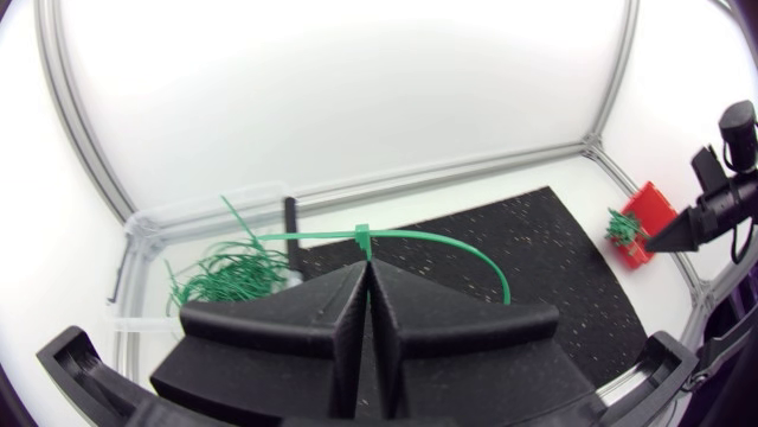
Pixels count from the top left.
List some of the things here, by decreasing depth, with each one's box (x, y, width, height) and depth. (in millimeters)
clear plastic bin: [107, 183, 182, 149]; 459 mm
black speckled mat: [301, 187, 346, 200]; 432 mm

